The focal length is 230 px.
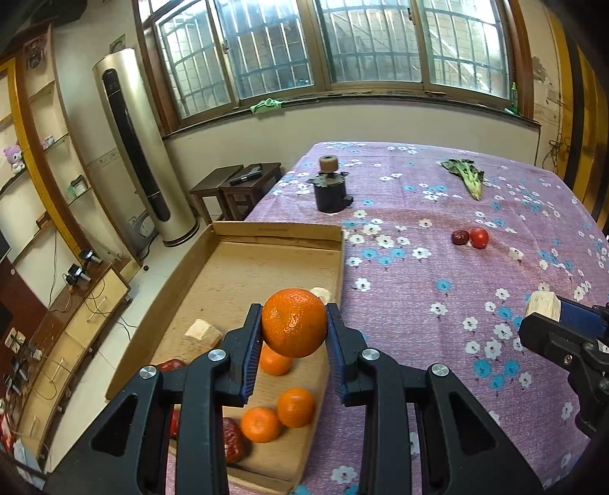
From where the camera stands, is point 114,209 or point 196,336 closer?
point 196,336

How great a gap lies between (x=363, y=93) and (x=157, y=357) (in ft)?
4.589

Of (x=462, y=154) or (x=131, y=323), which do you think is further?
(x=131, y=323)

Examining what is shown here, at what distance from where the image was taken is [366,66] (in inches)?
41.96

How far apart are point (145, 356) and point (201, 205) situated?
1.455m

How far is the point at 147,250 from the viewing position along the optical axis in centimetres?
188.3

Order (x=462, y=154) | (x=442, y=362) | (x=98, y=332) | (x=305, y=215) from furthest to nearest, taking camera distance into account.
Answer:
(x=98, y=332), (x=462, y=154), (x=305, y=215), (x=442, y=362)

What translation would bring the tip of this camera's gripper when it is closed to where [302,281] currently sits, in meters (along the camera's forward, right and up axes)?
(0.159, 0.012, -0.004)

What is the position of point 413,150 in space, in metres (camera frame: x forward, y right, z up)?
(0.567, 0.346, 0.282)

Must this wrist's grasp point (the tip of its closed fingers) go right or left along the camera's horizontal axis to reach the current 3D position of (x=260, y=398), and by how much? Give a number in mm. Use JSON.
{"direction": "left", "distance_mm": 30}

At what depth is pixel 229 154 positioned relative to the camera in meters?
1.574

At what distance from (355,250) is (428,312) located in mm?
135

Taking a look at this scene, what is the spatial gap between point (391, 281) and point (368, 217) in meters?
0.135

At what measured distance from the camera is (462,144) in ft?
3.180

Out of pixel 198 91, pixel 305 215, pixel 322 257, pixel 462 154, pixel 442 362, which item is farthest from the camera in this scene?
pixel 198 91

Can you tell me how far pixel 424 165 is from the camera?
1.605ft

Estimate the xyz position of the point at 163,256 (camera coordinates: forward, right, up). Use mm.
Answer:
(1775, -1098, -58)

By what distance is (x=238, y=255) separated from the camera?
1.114 feet

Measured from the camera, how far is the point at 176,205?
1735 mm

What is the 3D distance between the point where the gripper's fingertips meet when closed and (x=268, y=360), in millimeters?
89

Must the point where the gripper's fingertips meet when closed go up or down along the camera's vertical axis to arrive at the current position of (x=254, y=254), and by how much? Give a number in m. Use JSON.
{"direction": "up", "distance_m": 0.028}

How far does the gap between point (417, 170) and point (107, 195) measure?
209.8 cm

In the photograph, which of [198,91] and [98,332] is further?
[198,91]

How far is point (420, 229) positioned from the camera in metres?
0.322

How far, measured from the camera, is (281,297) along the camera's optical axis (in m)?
0.108

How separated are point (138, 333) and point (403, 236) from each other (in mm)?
373

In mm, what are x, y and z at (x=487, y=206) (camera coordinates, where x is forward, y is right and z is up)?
(323, 366, 81)
